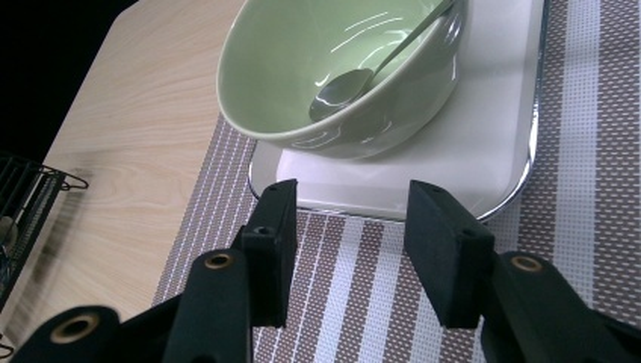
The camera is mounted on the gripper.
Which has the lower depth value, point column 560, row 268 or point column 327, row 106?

point column 560, row 268

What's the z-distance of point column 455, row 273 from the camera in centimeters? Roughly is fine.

7

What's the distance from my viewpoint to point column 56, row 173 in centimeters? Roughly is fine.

39

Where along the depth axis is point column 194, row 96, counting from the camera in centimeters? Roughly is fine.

33

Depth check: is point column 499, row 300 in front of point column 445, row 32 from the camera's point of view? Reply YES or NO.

YES

